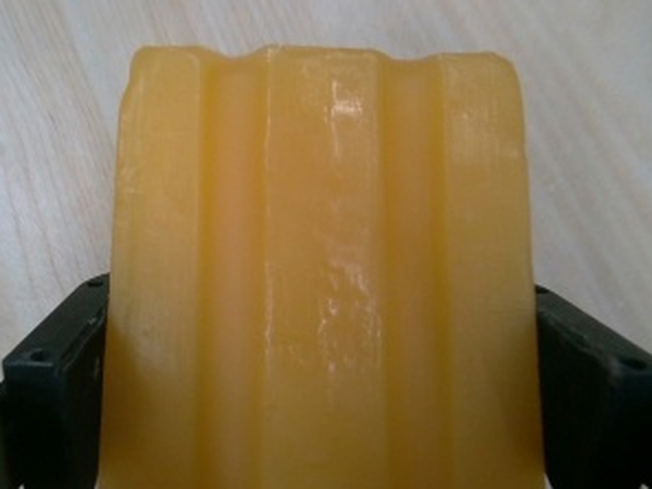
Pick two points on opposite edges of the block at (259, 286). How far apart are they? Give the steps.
Real span ≈ 6.8 cm
Edge pixels: (110, 286), (530, 286)
Span in the image = 530 - 110 = 420 px
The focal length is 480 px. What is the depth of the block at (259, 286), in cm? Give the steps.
Depth = focal length × real span / span in the image = 480 × 6.8 / 420 = 7.8 cm
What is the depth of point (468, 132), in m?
0.08
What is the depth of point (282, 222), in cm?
7.7
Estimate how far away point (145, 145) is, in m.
0.08
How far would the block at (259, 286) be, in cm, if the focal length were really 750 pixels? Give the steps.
Depth = focal length × real span / span in the image = 750 × 6.8 / 420 = 12.1 cm
